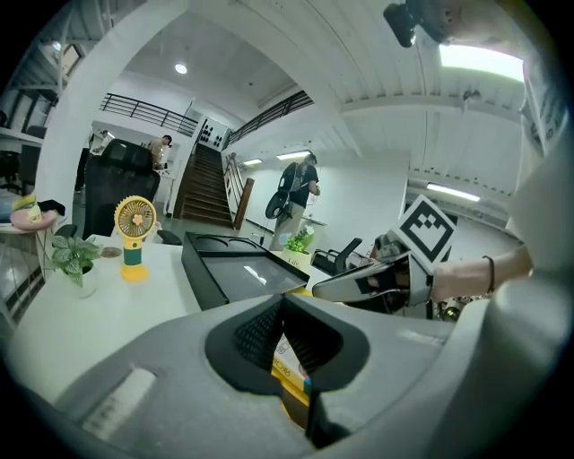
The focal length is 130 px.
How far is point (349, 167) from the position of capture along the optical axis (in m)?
2.702

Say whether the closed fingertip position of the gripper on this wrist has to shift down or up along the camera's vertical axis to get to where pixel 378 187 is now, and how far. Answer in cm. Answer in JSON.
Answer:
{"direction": "up", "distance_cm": 83.3}

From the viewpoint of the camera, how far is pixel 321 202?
309.5cm

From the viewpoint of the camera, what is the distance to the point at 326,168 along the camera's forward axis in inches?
123.08

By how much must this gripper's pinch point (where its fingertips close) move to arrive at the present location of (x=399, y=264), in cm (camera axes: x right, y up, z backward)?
(11.4, 1.5, -0.6)

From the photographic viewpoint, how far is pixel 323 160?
10.529ft

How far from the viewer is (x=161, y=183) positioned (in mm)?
2161

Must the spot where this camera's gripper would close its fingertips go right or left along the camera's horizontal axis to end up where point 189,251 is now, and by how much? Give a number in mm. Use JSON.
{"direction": "left", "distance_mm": 201}

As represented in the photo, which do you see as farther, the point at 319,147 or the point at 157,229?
the point at 319,147

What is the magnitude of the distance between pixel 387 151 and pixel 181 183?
160.37 inches

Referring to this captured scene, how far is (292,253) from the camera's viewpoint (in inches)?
19.09

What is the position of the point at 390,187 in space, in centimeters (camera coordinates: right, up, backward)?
(197.8, 75.4, -209.0)

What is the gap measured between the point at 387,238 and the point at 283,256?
385 mm

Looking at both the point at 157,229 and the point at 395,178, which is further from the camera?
the point at 395,178

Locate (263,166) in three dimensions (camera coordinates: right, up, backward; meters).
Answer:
(-0.778, 2.306, -4.745)

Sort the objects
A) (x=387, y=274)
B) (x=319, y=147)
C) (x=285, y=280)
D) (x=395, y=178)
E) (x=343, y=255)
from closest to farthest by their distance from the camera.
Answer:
(x=387, y=274) < (x=285, y=280) < (x=343, y=255) < (x=395, y=178) < (x=319, y=147)

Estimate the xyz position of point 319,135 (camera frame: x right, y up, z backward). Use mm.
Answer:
(781, 2037, -2594)

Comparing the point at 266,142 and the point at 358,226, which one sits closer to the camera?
the point at 358,226

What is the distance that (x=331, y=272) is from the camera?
1804 millimetres

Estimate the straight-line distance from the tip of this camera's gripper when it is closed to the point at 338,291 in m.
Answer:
0.072

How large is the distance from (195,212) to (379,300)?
3285mm

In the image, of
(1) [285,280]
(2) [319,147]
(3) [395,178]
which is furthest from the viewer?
(2) [319,147]

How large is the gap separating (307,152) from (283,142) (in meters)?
0.908

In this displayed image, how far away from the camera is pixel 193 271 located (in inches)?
8.66

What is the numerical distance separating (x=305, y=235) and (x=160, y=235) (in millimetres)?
836

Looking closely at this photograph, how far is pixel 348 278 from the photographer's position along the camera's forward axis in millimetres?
142

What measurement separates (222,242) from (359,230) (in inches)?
103.16
